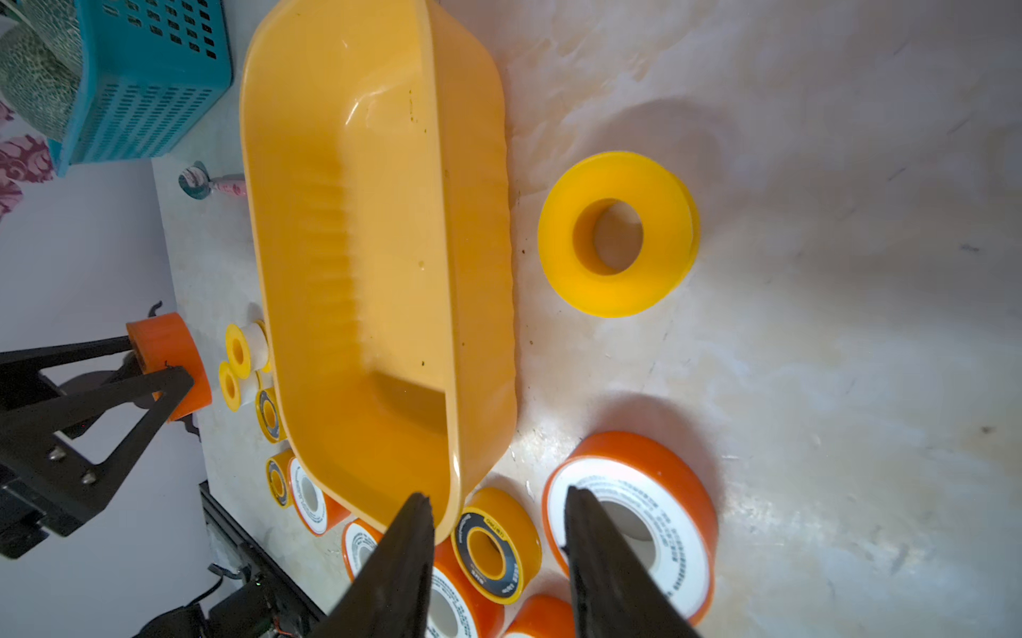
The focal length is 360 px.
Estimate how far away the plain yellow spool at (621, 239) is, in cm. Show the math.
Physical span ≈ 5.8 cm
Endpoints: (560, 178), (672, 290)
Apparent span = sqrt((672 - 560)^2 + (290 - 178)^2) = 158 px
Depth = focal length * physical span / apparent span = 360 * 5.8 / 158 = 13.2 cm
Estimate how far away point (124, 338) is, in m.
0.261
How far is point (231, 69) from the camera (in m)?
0.347
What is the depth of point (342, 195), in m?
0.260
